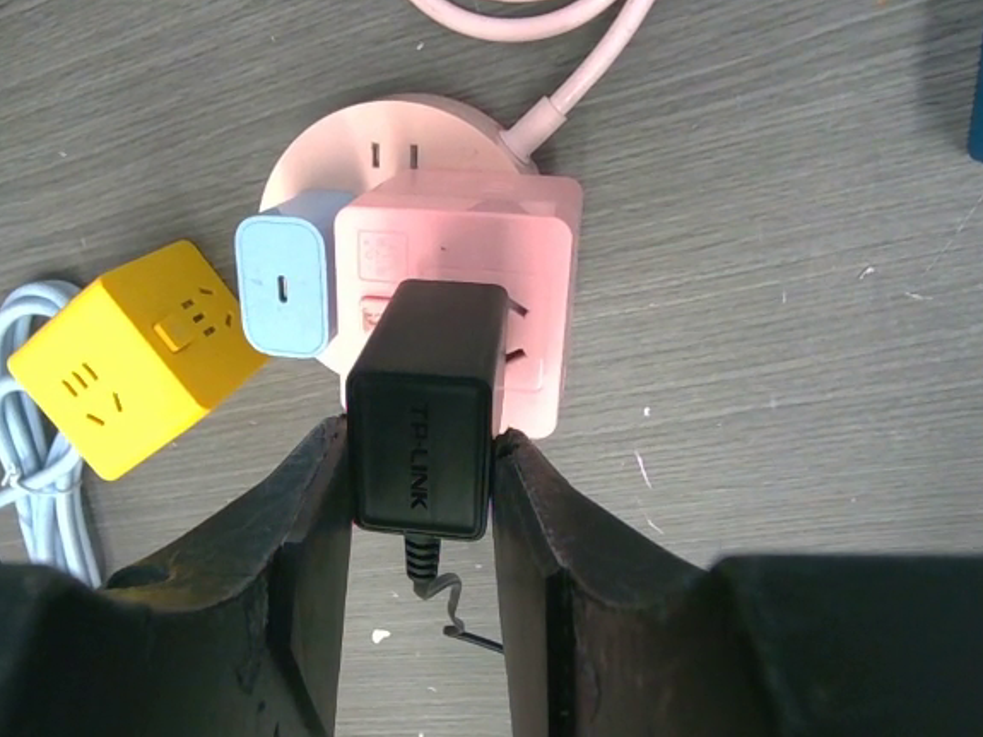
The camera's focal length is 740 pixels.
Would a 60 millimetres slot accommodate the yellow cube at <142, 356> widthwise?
no
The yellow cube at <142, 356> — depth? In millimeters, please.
approx. 249 millimetres
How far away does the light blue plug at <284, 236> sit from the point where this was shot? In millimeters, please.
approx. 206 millimetres
